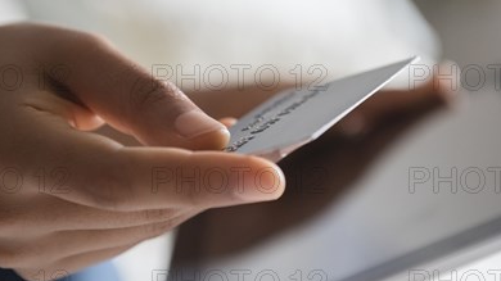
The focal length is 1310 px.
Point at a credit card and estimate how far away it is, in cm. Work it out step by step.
Location: (305, 113)
Edge pixels: (225, 149), (415, 59)
Apparent size = √((415 - 225)² + (149 - 59)²) = 210 px
True size ≈ 5.8 cm
Distance = focal length × true size / apparent size = 1310 × 5.8 / 210 = 36.2 cm
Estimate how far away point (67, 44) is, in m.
0.39
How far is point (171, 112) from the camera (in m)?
0.36
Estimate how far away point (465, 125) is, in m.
0.53
